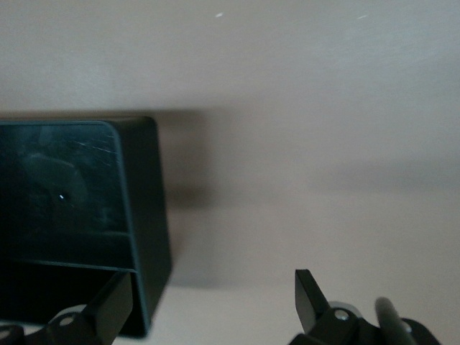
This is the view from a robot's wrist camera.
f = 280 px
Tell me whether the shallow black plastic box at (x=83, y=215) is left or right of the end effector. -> Left
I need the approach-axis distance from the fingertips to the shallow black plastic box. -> 8.3 in
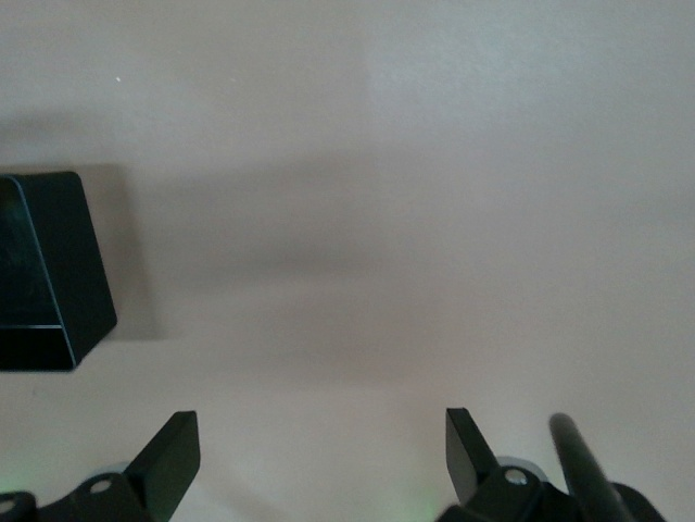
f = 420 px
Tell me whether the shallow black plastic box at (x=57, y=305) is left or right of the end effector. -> Left
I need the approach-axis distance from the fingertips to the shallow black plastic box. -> 12.2 in
